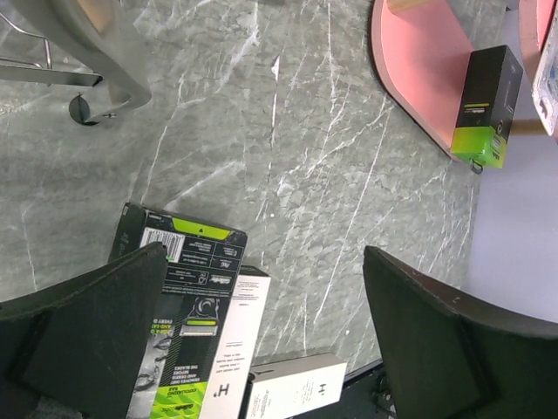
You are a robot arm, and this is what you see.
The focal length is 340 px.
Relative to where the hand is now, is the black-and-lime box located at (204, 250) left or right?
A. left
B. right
A.
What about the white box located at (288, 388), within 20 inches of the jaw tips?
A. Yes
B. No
A.
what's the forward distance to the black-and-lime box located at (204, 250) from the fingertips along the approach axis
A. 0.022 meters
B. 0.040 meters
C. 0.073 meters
C.
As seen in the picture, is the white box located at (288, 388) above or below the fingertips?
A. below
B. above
A.
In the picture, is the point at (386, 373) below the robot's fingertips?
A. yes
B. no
A.
